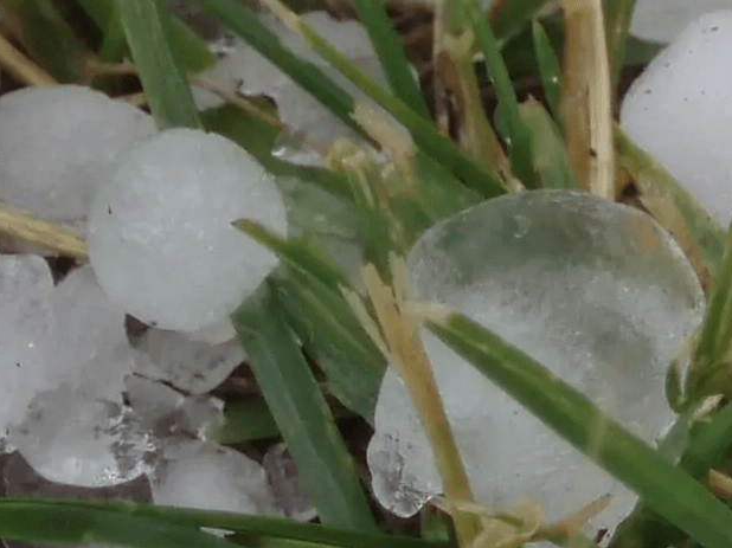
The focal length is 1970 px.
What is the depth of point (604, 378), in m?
0.114
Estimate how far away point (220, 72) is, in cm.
13.9
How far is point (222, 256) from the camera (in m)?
0.120
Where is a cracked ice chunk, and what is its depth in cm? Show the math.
Position in the image: (553, 317)
Edges: (411, 514), (628, 208)
Size in pixels = sqrt((628 - 411)^2 + (514 - 208)^2) = 375 px
Physical size: about 2.2 cm
Distance = focal length * physical size / size in pixels = 1970 * 2.2 / 375 = 11.6 cm
